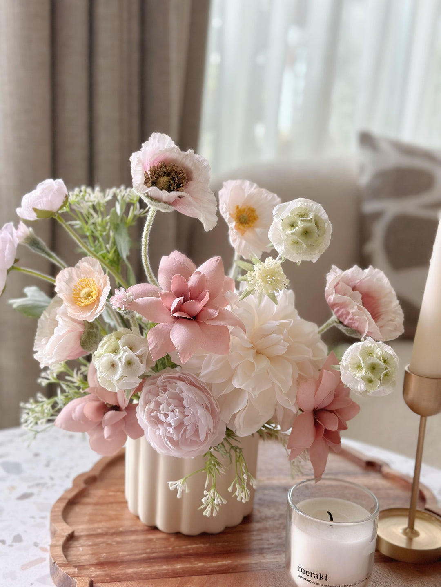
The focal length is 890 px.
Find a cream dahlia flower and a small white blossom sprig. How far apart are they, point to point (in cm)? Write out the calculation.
Cream dahlia flower: at (263, 364), depth: about 68.4 cm
Small white blossom sprig: at (217, 470), depth: about 72.1 cm
Offset across the image: about 9.6 cm
Depth offset = 72.1 - 68.4 = 3.7 cm
Distance = sqrt(offset across the image^2 + depth offset^2) = sqrt(9.6^2 + 3.7^2) = 10.3 cm
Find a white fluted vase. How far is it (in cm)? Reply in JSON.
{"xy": [188, 505], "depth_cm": 78.9}
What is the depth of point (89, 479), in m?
0.90
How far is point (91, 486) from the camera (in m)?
0.90
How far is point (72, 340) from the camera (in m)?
0.72
